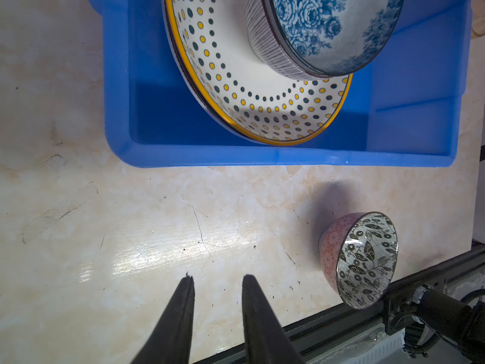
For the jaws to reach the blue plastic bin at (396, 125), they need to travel 10 inches right, 1 inch up and 8 inches forward.
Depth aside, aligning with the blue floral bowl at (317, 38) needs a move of 4 inches right and 4 inches up.
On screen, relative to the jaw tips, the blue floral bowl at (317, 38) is higher.
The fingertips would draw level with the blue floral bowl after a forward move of 6 inches.
